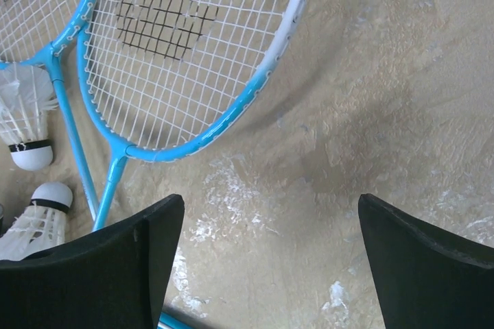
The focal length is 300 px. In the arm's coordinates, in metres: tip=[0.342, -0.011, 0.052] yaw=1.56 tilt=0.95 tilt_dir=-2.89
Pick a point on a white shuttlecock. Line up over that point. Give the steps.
White shuttlecock: pixel (16, 101)
Going straight down, the gripper lands at: (294, 193)
Error right in the picture ≈ -0.198 m
Error up in the picture ≈ 0.065 m
Picture right, in the arm's axes = (cos(yaw), sin(yaw)) = (cos(1.56), sin(1.56)) = (0.011, 1.000)
Picture up, in the arm's axes = (-sin(yaw), cos(yaw)) = (-1.000, 0.011)
Move = error right × picture right + error up × picture up = -0.198 × (0.011, 1.000) + 0.065 × (-1.000, 0.011) = (-0.067, -0.197) m
Goal = tip + move = (0.342, -0.011) + (-0.067, -0.197) = (0.275, -0.208) m
Distance to move = √((-0.067)² + (-0.197)²) = 0.208 m
Lined up already (within 0.02 m)? 0.208 ≥ 0.02, so no
